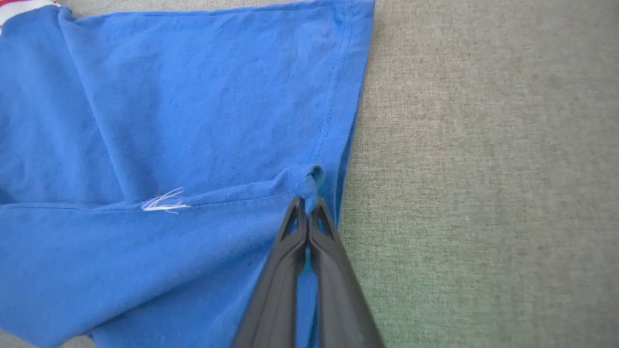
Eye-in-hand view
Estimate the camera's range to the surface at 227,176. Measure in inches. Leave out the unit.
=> 5.0
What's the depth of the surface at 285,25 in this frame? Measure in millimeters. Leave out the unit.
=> 146
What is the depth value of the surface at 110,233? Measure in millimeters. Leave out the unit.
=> 123
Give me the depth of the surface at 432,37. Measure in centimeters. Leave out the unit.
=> 13.9
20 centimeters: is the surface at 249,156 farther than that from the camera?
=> no
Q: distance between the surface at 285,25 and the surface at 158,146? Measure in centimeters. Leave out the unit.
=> 10.6
